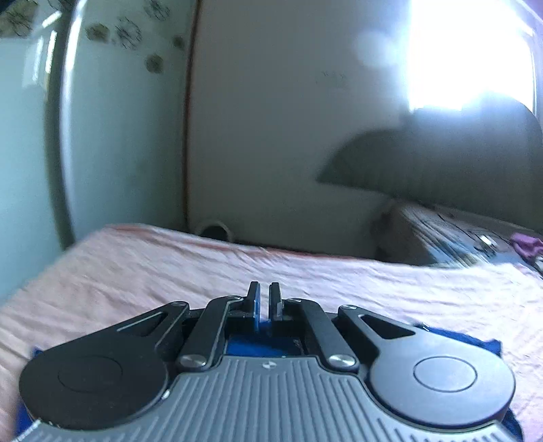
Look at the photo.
1. Range to the pale flowered wardrobe door seen at [112, 102]? Report lengths in centimetres. Reply in plain English.
The pale flowered wardrobe door seen at [112, 102] is at a depth of 72.5 centimeters.
2. Tell me how far it is between the pale flowered wardrobe door seen at [112, 102] and the surface at [199, 27]. Report lengths in centimetres. Reply in plain English.
The distance of the pale flowered wardrobe door seen at [112, 102] from the surface at [199, 27] is about 73.6 centimeters.
3. Estimate the distance between the camera and the surface at [199, 27]. Report lengths in centimetres. Reply in plain English.
The distance from the camera to the surface at [199, 27] comes out to 103.5 centimeters.
4. Check if the surface at [277, 59] is closer to camera than the surface at [214, 211]. True or false?
true
5. What is the distance between the camera and the surface at [297, 147]? Report lengths in centimetres. Reply in plain English.
The camera sees the surface at [297, 147] at a depth of 121.1 centimeters.
